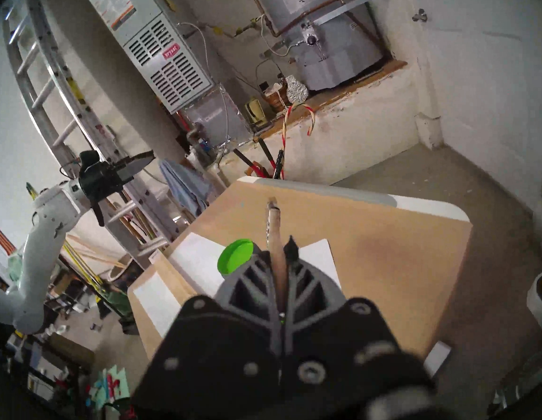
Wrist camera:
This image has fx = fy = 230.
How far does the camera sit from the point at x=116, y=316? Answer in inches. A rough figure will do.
82 in
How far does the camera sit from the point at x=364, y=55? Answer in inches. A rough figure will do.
51 in
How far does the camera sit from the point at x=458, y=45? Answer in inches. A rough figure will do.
31 in
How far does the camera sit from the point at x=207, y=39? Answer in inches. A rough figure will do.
62 in
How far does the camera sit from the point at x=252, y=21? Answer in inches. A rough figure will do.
58 in
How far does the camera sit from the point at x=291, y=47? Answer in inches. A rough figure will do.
55 in
